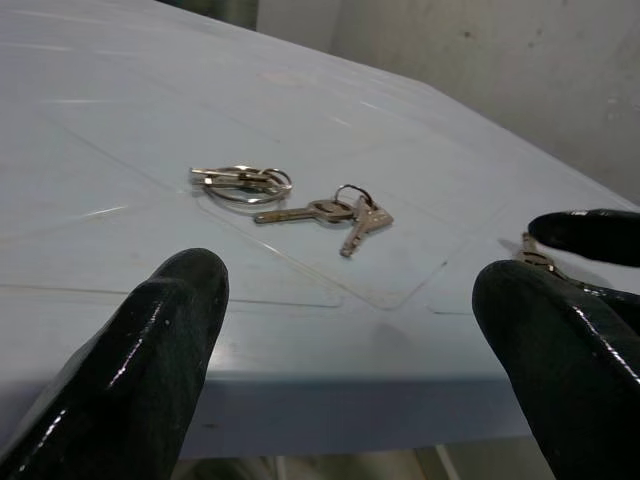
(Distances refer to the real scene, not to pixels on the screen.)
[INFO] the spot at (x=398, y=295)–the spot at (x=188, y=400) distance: 11.6 cm
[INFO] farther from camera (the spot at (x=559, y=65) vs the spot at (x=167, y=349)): the spot at (x=559, y=65)
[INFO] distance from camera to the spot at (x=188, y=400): 7.8 cm
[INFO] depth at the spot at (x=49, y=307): 11.9 cm
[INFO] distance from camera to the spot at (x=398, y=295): 17.7 cm
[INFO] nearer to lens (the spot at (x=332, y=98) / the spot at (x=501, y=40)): the spot at (x=332, y=98)
